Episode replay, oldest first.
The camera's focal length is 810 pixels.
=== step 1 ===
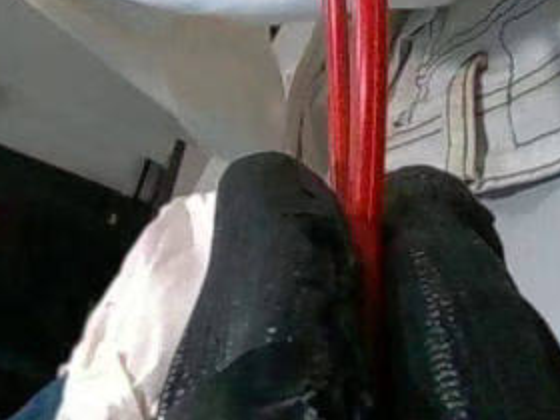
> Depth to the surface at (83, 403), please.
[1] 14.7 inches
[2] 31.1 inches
2
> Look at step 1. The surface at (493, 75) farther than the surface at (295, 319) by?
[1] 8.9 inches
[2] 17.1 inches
1
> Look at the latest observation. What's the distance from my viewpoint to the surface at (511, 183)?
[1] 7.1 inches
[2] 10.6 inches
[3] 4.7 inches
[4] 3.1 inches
2
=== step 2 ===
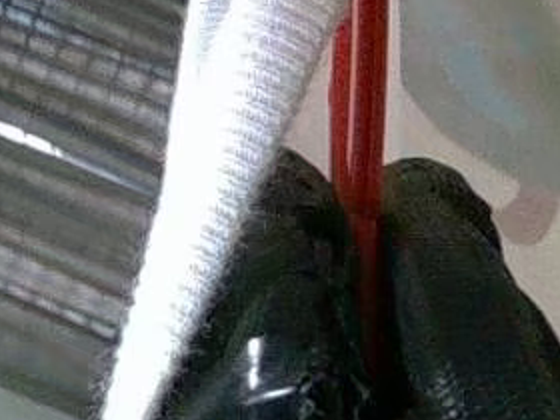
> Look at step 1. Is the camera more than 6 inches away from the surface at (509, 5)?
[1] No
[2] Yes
2
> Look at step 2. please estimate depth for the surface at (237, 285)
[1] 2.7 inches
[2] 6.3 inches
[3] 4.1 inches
1
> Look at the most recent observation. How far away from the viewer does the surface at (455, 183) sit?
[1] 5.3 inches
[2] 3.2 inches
2
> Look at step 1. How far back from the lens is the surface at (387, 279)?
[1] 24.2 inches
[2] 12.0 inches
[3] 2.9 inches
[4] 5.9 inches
3
